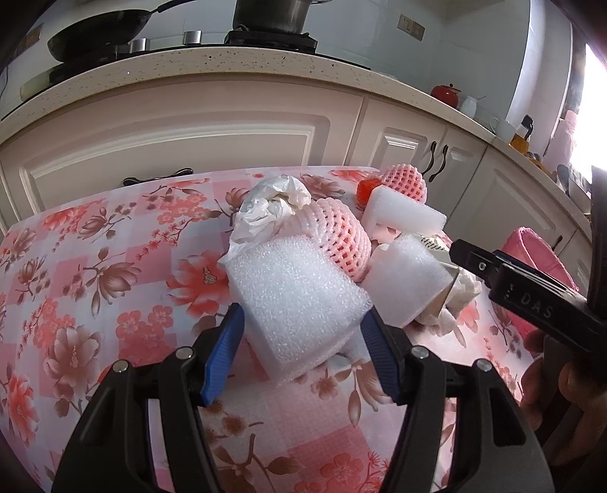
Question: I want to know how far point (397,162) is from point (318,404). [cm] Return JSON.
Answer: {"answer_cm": 53.7}

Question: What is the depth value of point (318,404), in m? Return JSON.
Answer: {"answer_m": 0.146}

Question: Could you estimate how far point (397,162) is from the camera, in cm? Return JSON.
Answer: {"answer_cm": 50.9}

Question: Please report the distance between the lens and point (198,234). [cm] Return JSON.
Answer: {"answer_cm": 24.3}

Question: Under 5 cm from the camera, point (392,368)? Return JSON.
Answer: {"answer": false}

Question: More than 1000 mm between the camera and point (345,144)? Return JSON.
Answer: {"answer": false}

